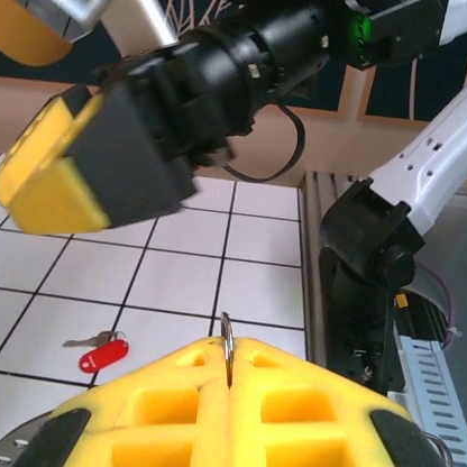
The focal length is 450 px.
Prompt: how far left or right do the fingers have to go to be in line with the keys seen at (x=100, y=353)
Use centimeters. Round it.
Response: 12 centimeters to the left

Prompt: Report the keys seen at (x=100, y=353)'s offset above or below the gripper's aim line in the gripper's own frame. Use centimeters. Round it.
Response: 25 centimeters down

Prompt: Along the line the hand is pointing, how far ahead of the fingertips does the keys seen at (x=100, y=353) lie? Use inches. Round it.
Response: roughly 10 inches

